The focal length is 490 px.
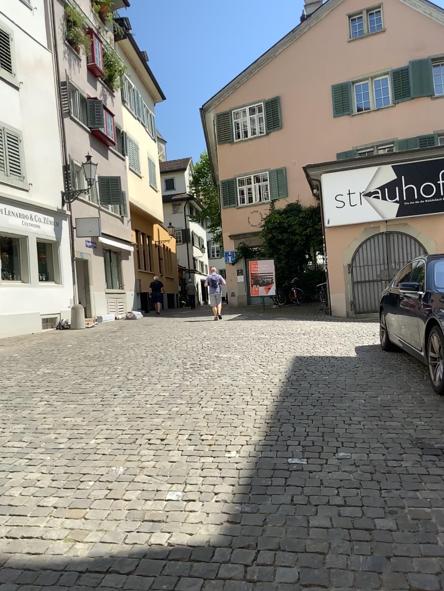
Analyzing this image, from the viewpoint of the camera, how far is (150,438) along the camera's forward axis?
3.81 metres

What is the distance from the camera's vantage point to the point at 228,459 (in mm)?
3312

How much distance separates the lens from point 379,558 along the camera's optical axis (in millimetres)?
2154

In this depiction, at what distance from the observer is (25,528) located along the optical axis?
2.55 meters

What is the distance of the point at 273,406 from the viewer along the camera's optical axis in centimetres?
457

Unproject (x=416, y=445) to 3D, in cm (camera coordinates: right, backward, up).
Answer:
(134, -341, -105)

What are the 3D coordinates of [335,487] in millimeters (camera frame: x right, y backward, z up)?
(644, -2828, -1110)

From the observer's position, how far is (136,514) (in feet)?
8.57

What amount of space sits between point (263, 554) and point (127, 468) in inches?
51.0

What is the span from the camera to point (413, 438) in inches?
140

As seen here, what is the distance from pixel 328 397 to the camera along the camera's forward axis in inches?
188

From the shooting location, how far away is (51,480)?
316 centimetres

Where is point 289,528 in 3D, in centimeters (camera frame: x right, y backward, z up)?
(32, -242, -115)

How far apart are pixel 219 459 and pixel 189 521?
0.81 metres
